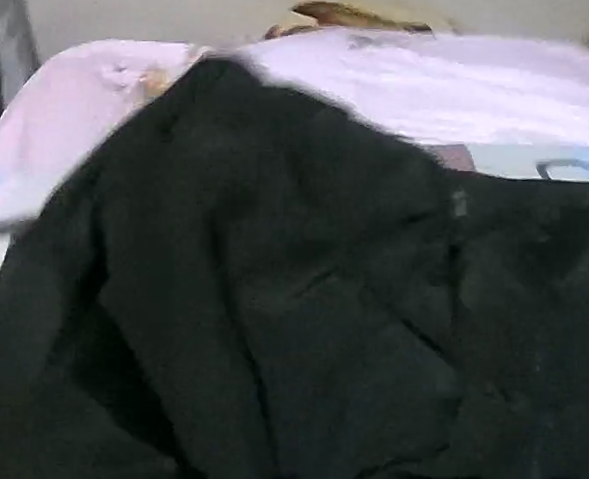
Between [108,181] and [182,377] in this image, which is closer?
[182,377]

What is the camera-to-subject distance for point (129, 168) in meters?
0.204

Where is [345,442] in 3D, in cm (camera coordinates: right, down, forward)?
(1.2, 4.9, 15.1)

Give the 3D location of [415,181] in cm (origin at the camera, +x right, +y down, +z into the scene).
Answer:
(3.8, -1.8, 20.1)

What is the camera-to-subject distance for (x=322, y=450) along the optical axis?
0.151 meters

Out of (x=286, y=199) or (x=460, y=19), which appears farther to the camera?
(x=460, y=19)

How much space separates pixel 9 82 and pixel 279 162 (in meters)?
1.621

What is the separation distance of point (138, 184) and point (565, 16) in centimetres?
172.6

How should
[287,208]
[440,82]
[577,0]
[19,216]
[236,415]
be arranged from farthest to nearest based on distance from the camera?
[577,0] → [440,82] → [19,216] → [287,208] → [236,415]

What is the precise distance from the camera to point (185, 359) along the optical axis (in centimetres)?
16.7

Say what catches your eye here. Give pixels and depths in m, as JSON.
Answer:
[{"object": "large black garment", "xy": [522, 299], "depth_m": 0.169}]

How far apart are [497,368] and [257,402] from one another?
2.48 inches

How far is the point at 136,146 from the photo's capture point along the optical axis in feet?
0.698

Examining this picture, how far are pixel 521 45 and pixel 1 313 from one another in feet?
2.243

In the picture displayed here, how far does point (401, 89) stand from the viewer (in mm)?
596

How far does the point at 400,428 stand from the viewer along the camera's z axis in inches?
5.96

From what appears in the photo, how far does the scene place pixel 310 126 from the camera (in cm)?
21.3

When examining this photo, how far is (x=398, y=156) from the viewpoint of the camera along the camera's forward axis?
206 mm
